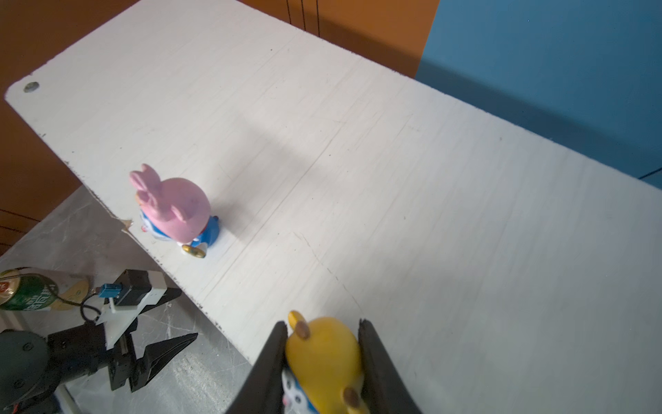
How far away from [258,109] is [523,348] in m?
0.200

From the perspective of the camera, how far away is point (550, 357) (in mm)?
104

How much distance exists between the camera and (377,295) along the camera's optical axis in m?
0.119

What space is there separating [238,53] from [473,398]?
26.0 cm

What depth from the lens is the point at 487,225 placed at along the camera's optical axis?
129mm

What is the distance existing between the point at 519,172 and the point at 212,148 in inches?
7.78

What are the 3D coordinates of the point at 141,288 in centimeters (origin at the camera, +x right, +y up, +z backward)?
(-22.4, -9.8, -28.4)

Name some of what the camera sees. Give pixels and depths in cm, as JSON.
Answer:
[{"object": "yellow-hatted figurine", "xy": [324, 354], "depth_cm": 7.8}]

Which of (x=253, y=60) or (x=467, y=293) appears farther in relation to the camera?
(x=253, y=60)

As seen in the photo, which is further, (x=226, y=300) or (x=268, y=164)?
(x=268, y=164)

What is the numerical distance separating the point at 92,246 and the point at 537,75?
0.851m

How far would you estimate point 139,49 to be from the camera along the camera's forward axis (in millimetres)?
209

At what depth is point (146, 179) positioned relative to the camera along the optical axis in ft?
0.318

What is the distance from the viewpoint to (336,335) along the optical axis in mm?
83

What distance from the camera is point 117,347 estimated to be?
29.9cm

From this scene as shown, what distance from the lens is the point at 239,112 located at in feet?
0.567

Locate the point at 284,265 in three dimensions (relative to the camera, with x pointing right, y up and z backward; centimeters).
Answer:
(-2.1, -3.2, -12.7)

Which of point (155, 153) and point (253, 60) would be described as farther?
point (253, 60)
